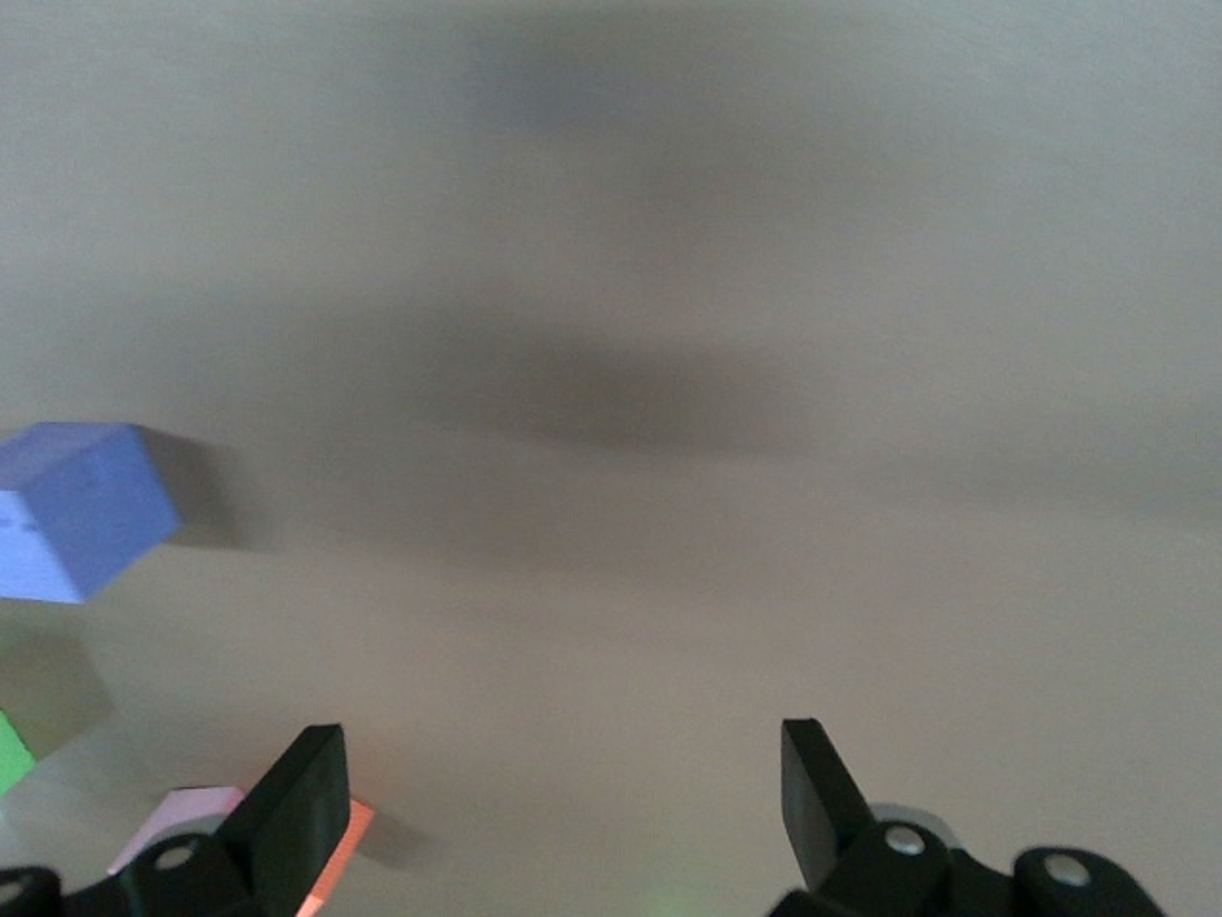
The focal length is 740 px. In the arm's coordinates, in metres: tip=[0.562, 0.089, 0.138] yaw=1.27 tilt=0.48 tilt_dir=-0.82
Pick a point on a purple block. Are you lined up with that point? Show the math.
Purple block: at (77, 507)
Where the gripper would land: (677, 430)
Gap right in the image ~ -0.261 m
Gap up in the image ~ -0.046 m
Image right, in the arm's axes = (cos(yaw), sin(yaw)) = (cos(1.27), sin(1.27)) = (0.296, 0.955)
Image up, in the arm's axes = (-sin(yaw), cos(yaw)) = (-0.955, 0.296)
Move = gap right * image right + gap up * image up = -0.261 * (0.296, 0.955) + (-0.046) * (-0.955, 0.296) = (-0.033, -0.263) m
New position = tip + move = (0.562, 0.089) + (-0.033, -0.263) = (0.529, -0.174) m
Distance to move = sqrt((-0.033)**2 + (-0.263)**2) = 0.265 m
Lined up (within 0.02 m)? 0.265 >= 0.02, so no
